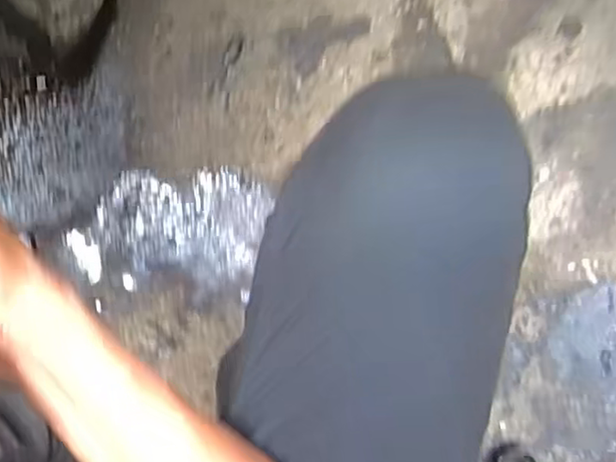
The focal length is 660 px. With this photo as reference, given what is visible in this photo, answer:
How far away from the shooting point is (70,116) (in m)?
0.768

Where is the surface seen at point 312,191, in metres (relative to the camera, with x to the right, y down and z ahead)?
(0.000, -0.019, 0.378)

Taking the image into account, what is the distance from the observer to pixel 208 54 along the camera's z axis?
2.597 ft

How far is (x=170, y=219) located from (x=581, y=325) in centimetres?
48.2

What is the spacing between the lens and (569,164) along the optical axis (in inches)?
32.23

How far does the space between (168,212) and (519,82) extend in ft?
1.369

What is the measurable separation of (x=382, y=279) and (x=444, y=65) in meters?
0.517

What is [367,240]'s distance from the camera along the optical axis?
1.185 ft

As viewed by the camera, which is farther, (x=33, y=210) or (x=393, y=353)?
(x=33, y=210)

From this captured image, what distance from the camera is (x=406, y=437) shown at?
1.217ft

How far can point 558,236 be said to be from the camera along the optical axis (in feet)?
2.655

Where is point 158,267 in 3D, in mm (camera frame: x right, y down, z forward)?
(-177, 44, 760)

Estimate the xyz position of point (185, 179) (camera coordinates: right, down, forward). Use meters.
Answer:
(-0.146, -0.057, 0.774)

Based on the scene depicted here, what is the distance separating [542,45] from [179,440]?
0.655 m

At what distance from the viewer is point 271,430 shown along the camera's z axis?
390 millimetres

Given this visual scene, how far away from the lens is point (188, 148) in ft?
2.551

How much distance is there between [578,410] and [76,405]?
24.85 inches

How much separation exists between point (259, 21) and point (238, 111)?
10.1cm

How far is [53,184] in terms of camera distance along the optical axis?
2.476 ft
